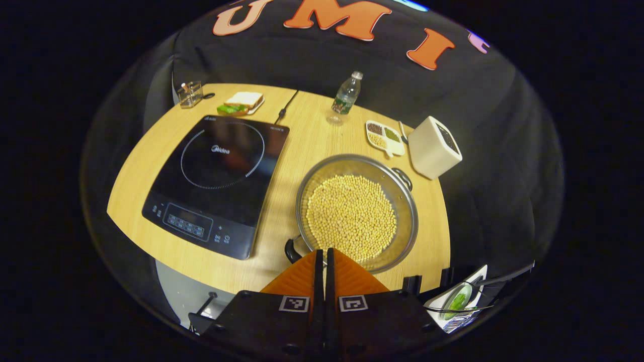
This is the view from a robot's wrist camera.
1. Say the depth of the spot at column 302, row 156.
Estimated at 35.6 centimeters.
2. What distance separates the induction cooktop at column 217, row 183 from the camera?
Somewhere near 22.3 centimeters.
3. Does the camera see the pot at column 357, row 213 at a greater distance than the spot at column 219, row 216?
Yes.
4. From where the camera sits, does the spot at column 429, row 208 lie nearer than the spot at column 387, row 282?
No.
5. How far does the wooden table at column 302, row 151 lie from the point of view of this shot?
Approximately 36.5 centimeters.
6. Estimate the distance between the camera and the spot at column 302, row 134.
It's 39.4 centimeters away.
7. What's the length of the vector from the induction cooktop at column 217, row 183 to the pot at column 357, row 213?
Close to 25.8 centimeters.
